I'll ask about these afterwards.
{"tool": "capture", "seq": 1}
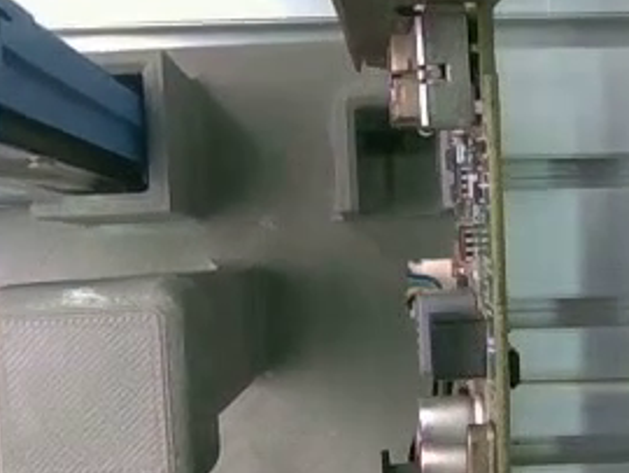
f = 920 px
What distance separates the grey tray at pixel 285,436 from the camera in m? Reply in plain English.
Roughly 0.257 meters.
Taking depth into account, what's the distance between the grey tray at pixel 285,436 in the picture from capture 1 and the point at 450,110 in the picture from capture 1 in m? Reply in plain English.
Best guess: 0.160 meters.
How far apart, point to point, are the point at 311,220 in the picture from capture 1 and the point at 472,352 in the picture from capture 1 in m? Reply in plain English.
approx 0.136 meters
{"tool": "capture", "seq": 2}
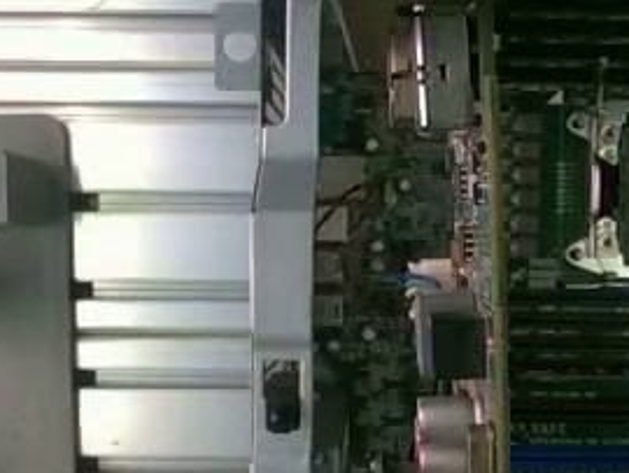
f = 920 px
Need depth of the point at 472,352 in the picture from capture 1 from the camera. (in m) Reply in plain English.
0.126 meters, roughly.
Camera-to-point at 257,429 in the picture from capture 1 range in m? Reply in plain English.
Looks like 0.258 meters.
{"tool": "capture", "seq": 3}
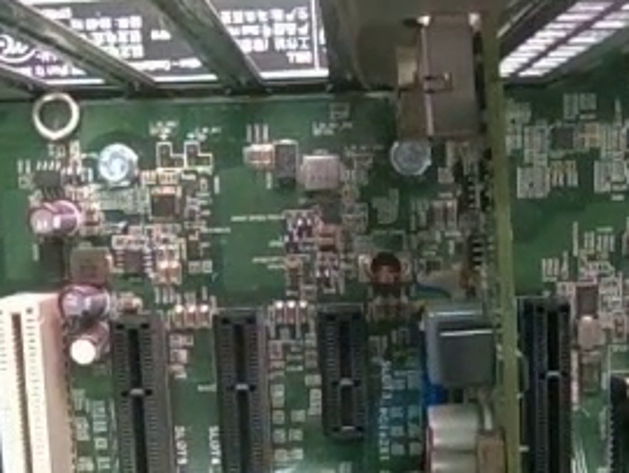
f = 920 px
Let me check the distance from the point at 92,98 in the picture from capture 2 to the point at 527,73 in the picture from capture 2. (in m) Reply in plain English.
Straight line: 0.191 meters.
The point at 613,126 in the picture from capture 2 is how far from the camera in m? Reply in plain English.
0.383 meters.
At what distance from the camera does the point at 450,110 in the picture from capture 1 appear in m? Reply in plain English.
Estimated at 0.117 meters.
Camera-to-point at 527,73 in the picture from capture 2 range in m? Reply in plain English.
I'd say 0.387 meters.
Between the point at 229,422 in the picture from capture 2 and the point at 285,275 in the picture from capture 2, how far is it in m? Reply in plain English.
Close to 0.187 meters.
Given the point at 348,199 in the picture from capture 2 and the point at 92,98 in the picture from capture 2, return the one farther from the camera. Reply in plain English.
The point at 92,98 in the picture from capture 2 sits farther back.
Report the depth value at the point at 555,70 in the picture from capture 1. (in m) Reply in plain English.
Estimated at 0.257 meters.
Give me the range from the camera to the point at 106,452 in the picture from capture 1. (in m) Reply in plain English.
Maybe 0.118 meters.
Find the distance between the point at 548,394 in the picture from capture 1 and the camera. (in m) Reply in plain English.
Estimated at 0.256 meters.
